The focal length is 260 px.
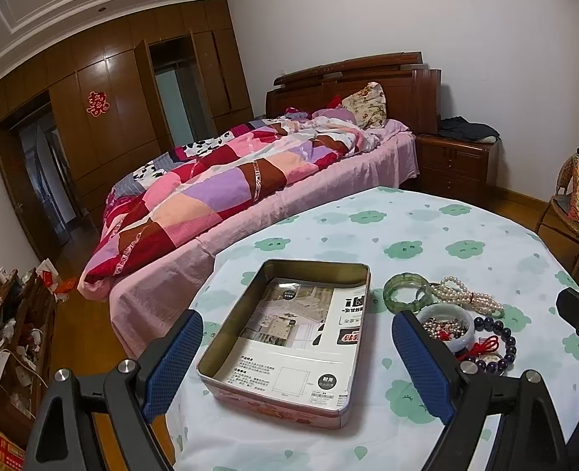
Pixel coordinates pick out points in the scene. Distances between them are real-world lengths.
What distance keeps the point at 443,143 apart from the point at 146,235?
168.1 centimetres

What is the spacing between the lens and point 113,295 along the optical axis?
2.394 ft

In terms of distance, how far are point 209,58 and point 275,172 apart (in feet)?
9.321

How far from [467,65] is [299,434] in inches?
82.21

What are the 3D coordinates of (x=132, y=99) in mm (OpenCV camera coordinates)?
(-1923, -1664, 2421)

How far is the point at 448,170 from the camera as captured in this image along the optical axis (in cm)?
140.8

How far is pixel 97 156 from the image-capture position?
7.753ft

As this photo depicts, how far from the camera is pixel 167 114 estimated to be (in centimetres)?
335.2

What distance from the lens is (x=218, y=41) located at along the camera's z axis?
273.6cm

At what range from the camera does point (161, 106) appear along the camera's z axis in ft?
8.180

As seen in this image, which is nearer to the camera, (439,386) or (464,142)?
(439,386)

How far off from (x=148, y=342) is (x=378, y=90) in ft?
6.666

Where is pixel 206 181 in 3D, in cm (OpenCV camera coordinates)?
(-34.2, -22.6, 101.9)

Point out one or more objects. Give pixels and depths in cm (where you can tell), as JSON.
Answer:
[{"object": "open tin box", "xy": [248, 309], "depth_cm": 32.5}, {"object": "green jade bangle", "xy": [405, 292]}, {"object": "dark bead bracelet", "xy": [508, 342]}, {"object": "pale bangle", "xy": [468, 332]}, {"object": "cluttered low shelf", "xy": [4, 342]}, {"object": "pearl necklace", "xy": [468, 296]}]

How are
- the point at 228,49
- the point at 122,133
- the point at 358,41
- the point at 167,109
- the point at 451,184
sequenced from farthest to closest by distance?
the point at 167,109
the point at 228,49
the point at 122,133
the point at 358,41
the point at 451,184

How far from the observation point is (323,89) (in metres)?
2.087

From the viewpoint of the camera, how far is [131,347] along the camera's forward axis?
73.2cm

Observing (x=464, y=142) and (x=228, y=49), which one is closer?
(x=464, y=142)
